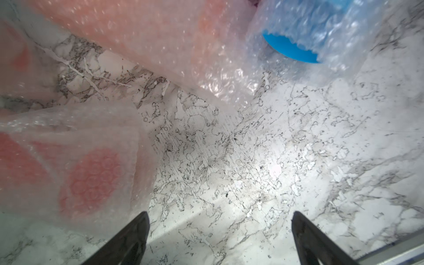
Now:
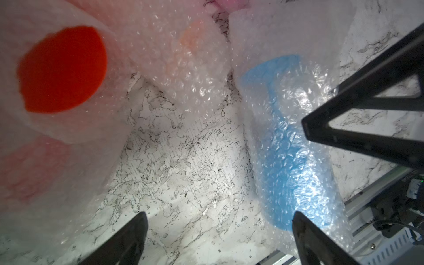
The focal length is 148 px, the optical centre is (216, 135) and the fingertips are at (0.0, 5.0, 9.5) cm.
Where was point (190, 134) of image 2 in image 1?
[225, 131]
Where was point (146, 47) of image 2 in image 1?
[166, 44]
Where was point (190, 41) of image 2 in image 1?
[210, 19]
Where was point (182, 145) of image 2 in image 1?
[218, 143]
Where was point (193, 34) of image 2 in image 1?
[211, 10]
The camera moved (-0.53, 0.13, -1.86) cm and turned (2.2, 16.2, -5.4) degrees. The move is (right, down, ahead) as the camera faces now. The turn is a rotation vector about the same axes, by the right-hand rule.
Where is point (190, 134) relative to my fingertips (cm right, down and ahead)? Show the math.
In image 1: (225, 131)
Lens distortion: small
Without the rotation = (225, 131) rotated by (-2.2, -16.2, 5.4) degrees = (183, 136)
Parallax in x = 183 - 190 = -7 px, too small to triangulate
Depth ~ 20.4 cm
Right of the camera = (x - centre x) * depth / focal length = (190 - 216) * 20.4 / 148 = -3.6 cm
Down from the camera = (y - centre y) * depth / focal length = (134 - 135) * 20.4 / 148 = -0.1 cm
Offset = (right, down, depth) - fingertips = (-3.6, -0.1, 20.4) - (0.0, 5.0, 9.5) = (-3.6, -5.1, 10.9) cm
Would the fingertips close on that exact spot? no
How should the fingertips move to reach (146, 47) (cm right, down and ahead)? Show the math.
In image 1: (166, 44)
Lens distortion: small, but non-square pixels can throw off triangulation
Depth ~ 12.4 cm
Right of the camera ~ -5.8 cm
Down from the camera ~ -6.9 cm
Offset = (right, down, depth) - fingertips = (-5.8, -6.9, 12.4) - (0.0, 5.0, 9.5) = (-5.8, -11.9, 2.9) cm
Would the fingertips close on that exact spot? no
